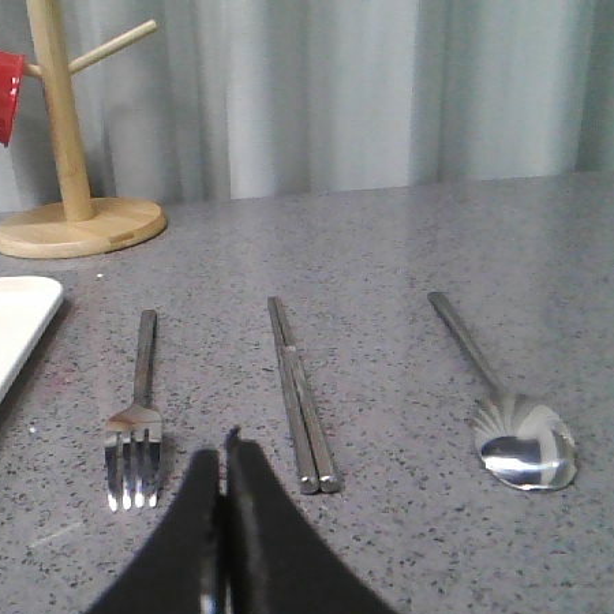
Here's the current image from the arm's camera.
Want the spoon at <500, 396> closer to the image centre? Push it from which side, right or left?
Answer:
right
For 'the gripper does not have the spoon at <500, 396> on its ___ side' to be inaccurate in the camera view, which word goes in the blank, left or right?
Answer:
right
Turn this picture upside down. Is the fork at <139, 416> then on the left or right of the chopsticks at <302, 401>?
Answer:
right
To touch the fork at <139, 416> and then the chopsticks at <302, 401>, should the gripper travel to the right or left?
Answer:
right
